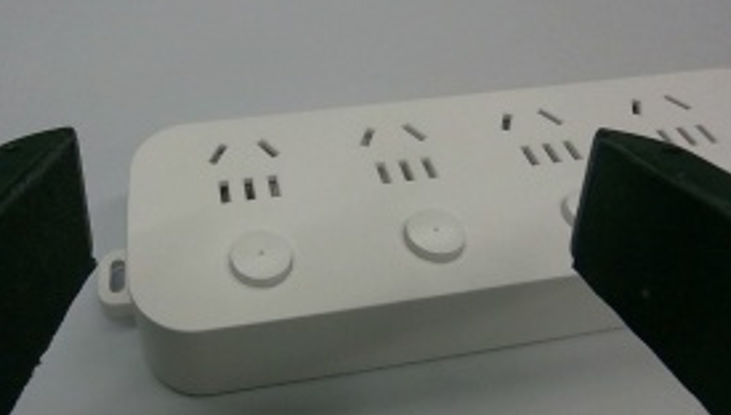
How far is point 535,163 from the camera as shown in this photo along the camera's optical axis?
0.166m

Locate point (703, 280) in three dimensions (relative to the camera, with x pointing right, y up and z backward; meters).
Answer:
(0.043, -0.009, -0.081)

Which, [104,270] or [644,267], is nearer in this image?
[644,267]

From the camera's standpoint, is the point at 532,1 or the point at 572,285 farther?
the point at 532,1

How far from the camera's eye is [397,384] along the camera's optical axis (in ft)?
0.496

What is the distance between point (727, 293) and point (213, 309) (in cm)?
9.2

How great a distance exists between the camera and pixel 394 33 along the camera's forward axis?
263 mm

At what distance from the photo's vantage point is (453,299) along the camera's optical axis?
0.136 metres

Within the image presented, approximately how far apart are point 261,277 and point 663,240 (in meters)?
0.078

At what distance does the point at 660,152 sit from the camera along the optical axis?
0.304 ft

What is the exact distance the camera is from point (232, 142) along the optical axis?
0.522ft

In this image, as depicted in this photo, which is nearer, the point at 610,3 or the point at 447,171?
the point at 447,171

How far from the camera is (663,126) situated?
0.596ft

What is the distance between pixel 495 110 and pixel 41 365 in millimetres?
147

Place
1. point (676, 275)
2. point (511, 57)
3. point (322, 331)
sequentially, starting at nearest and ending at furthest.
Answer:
point (676, 275) < point (322, 331) < point (511, 57)

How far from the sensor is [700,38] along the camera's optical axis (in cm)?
27.8

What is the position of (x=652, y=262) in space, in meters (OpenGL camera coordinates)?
(0.040, -0.008, -0.088)

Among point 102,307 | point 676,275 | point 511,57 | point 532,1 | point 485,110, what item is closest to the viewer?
point 676,275

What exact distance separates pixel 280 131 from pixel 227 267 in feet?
0.158

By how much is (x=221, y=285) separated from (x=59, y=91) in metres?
0.140

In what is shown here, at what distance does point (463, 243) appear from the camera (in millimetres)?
142

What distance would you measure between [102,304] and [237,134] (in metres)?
0.060

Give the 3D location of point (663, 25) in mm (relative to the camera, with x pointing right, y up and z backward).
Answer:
(138, 86, -285)
